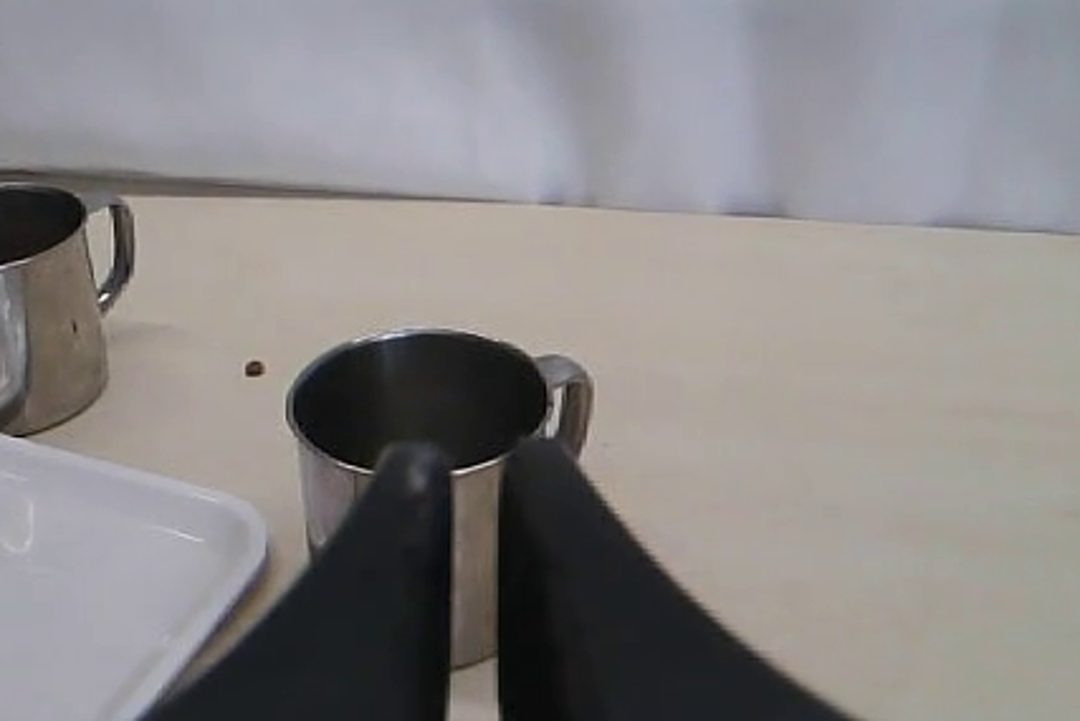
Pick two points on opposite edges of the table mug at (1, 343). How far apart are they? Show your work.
Real size ≈ 11.1 cm
Opposite edges: (1, 185), (1, 431)
Size in pixels = 431 − 185 = 246 px
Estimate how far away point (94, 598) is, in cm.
43.5
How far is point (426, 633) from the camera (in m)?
0.08
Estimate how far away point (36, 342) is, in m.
0.52
